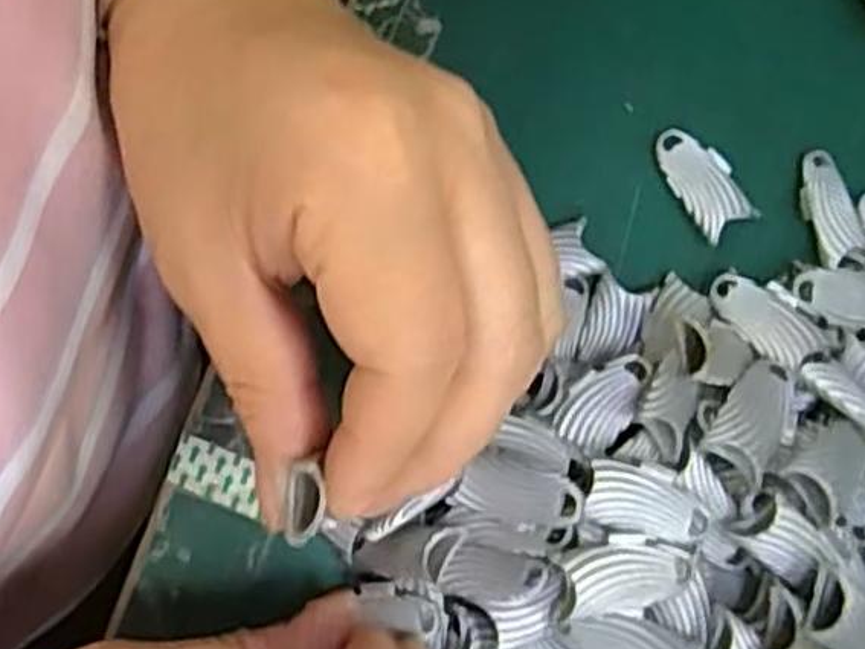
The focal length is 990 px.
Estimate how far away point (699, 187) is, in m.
0.255
